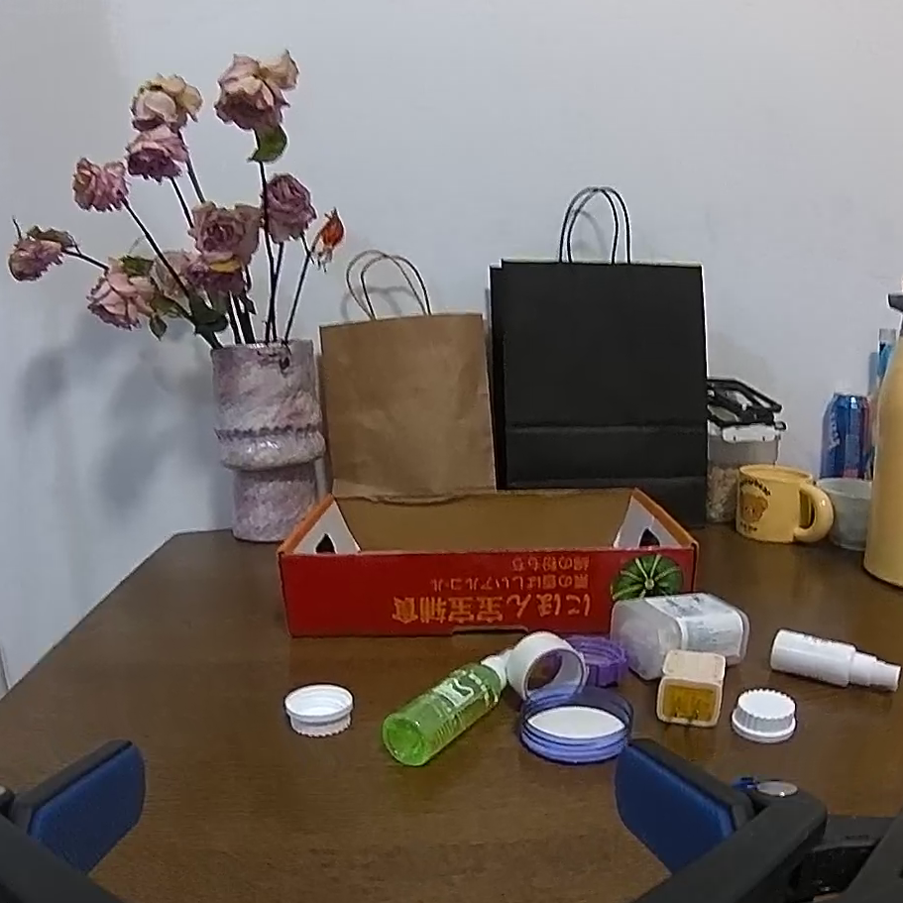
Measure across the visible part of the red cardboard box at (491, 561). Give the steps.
True span ≈ 32.6 cm
Opposite edges: (279, 565), (695, 559)
Span in pixels = sqrt((695 - 279)^2 + (565 - 559)^2) = 416 px
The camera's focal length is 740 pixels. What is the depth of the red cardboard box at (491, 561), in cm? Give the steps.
Depth = focal length * true span / span in pixels = 740 * 32.6 / 416 = 58.0 cm
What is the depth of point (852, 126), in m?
0.80
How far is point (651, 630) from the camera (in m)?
0.47
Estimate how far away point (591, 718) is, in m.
0.42
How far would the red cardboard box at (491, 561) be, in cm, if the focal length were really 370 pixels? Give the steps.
Depth = focal length * true span / span in pixels = 370 * 32.6 / 416 = 29.0 cm
